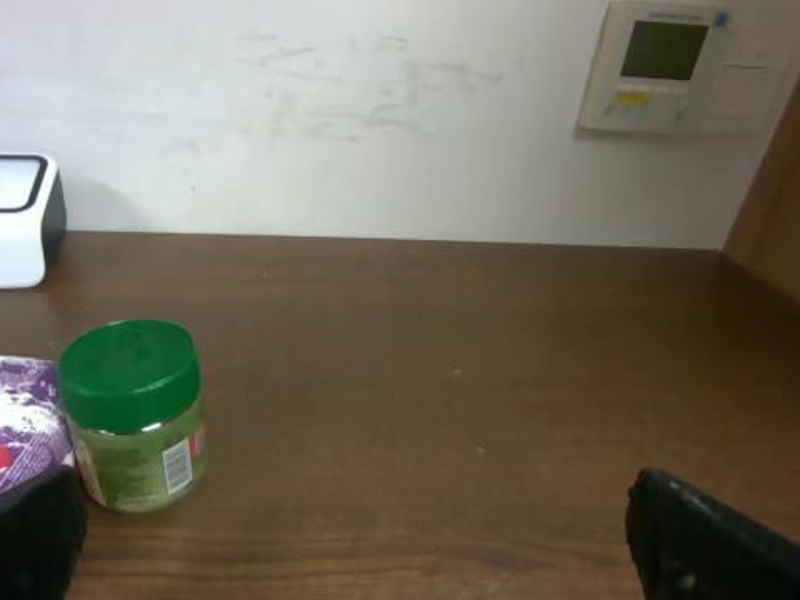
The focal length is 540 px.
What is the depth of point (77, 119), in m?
0.549
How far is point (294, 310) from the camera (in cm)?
48.5
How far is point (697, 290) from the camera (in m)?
0.593
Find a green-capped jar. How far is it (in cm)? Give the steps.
Position in the image: (127, 365)
Endpoints: (120, 321), (151, 509)
Size in pixels = √((151 − 120)² + (509 − 321)²) = 191 px
Real size ≈ 10.0 cm
Depth = focal length × real size / size in pixels = 540 × 10.0 / 191 = 28.3 cm
